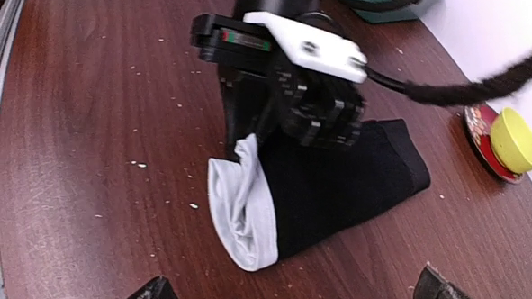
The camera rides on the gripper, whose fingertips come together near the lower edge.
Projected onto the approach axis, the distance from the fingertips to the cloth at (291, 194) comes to 13.5 centimeters.
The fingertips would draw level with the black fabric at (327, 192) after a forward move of 15.1 centimeters.
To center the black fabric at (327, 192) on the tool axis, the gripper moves 2.7 centimeters right and 6.0 centimeters down.
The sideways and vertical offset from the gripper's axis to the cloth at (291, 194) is 0.3 centimeters left and 5.2 centimeters down.
